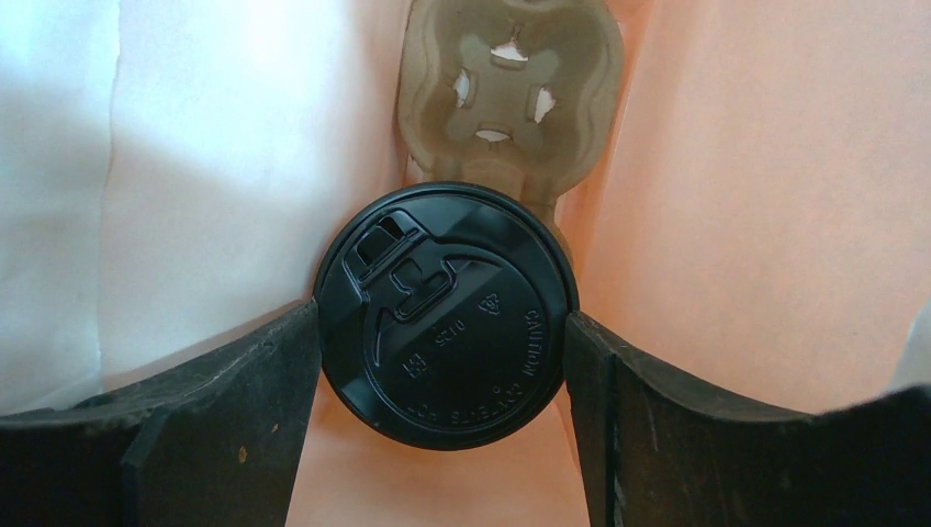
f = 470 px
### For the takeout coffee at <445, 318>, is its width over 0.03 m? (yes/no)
yes

